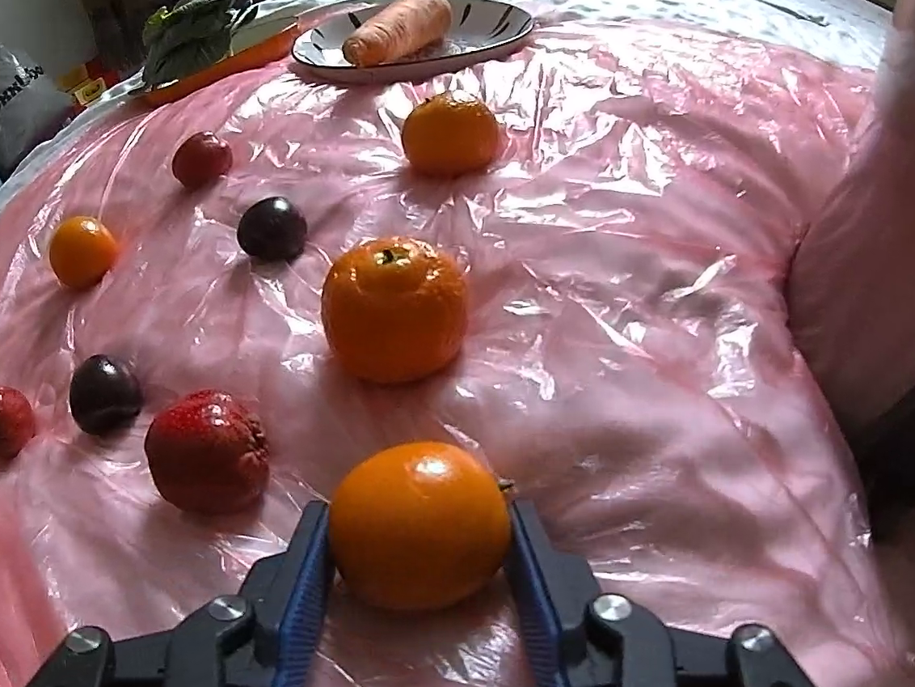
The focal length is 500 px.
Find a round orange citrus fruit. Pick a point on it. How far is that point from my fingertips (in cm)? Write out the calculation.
Where the fingertips would meet: pixel (422, 521), depth ≈ 12.9 cm
Round orange citrus fruit: pixel (421, 526), depth ≈ 9.5 cm
Forward = object depth - fingertip depth = 9.5 - 12.9 = -3.4 cm
Right of the fingertips ≈ 0.0 cm
Down from the fingertips ≈ -0.9 cm
Total distance = sqrt(forward^2 + right^2 + down^2) = sqrt((-3.4)^2 + 0.0^2 + (-0.9)^2) = 3.5 cm
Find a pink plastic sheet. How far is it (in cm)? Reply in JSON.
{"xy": [635, 344], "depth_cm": 13.7}
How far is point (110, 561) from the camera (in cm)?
11.5
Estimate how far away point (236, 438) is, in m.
0.119
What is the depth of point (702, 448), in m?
0.116
